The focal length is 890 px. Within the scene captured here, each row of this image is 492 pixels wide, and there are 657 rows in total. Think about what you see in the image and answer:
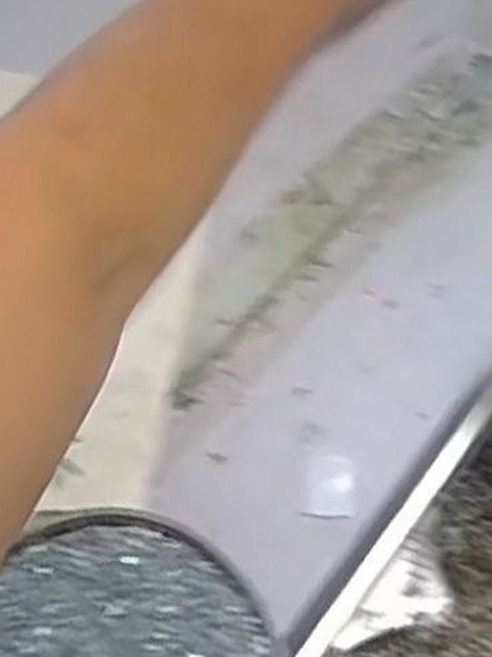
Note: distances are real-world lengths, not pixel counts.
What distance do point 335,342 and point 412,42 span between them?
0.18 m

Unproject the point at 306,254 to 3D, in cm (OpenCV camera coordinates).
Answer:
(2.9, -3.7, 43.4)

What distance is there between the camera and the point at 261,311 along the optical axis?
1.390ft

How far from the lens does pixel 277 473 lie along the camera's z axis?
0.40 m

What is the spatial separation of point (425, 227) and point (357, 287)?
0.05 m

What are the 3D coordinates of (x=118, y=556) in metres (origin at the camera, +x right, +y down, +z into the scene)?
(-0.050, 0.086, 0.366)

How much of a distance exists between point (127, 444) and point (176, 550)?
0.164ft

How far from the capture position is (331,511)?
1.274 feet

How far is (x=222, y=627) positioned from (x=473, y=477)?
0.369ft

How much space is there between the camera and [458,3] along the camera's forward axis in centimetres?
49.4

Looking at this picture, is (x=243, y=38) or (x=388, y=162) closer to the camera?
(x=243, y=38)

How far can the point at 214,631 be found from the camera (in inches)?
14.12

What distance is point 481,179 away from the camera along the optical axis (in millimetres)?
458

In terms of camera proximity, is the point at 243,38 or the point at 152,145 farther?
the point at 243,38

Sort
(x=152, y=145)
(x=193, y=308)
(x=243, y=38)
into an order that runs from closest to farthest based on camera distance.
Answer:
(x=152, y=145) → (x=243, y=38) → (x=193, y=308)

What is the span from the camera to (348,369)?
0.42m

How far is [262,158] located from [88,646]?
0.23 metres

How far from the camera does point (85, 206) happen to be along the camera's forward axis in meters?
0.25

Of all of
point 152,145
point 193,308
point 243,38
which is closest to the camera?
point 152,145

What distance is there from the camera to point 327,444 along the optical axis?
0.40 meters

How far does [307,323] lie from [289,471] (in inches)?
2.71

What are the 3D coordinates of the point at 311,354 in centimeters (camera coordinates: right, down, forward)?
(3.0, 1.1, 42.1)
